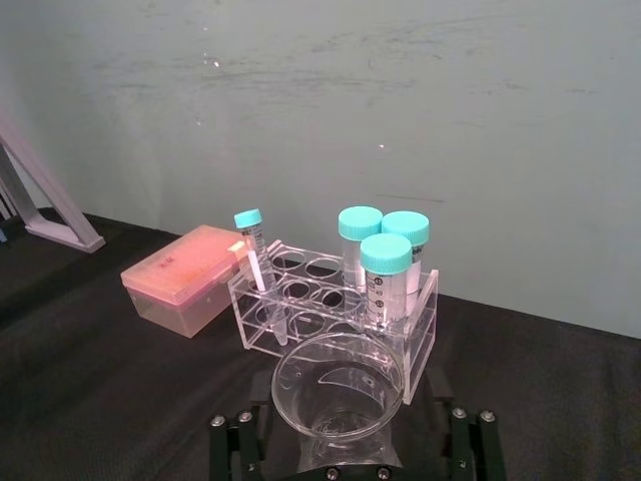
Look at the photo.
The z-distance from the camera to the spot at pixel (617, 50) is 46 cm.
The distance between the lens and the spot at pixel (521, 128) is 55 cm.
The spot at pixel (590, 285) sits 61 cm from the camera.
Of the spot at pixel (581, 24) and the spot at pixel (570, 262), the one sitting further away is the spot at pixel (570, 262).
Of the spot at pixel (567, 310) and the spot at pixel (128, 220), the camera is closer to the spot at pixel (567, 310).
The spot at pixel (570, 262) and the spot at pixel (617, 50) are 30 cm apart.
